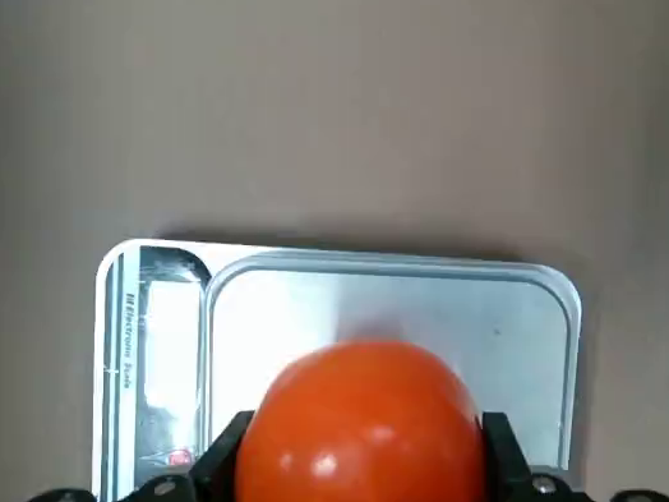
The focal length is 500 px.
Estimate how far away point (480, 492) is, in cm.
12.5
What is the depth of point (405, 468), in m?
0.115
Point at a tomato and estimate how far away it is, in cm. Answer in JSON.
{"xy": [361, 437], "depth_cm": 11.6}
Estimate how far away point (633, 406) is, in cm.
22.9
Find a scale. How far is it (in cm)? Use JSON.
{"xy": [374, 295], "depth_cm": 19.3}
